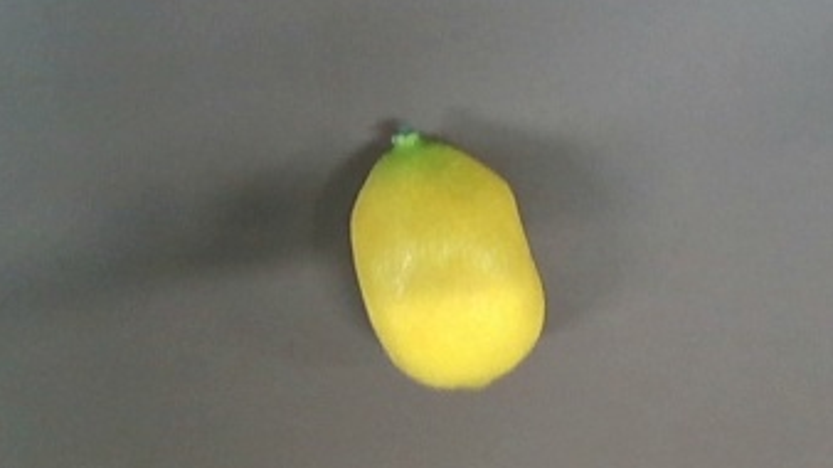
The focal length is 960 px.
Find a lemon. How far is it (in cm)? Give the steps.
Pixel: (444, 262)
Edges: (400, 130), (483, 386)
Size in pixels = √((483 - 400)² + (386 - 130)²) = 269 px
Physical size ≈ 9.1 cm
Depth = focal length · physical size / size in pixels = 960 · 9.1 / 269 = 32.5 cm
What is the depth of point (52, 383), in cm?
37.1
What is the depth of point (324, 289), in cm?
36.2
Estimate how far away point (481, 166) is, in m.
0.328
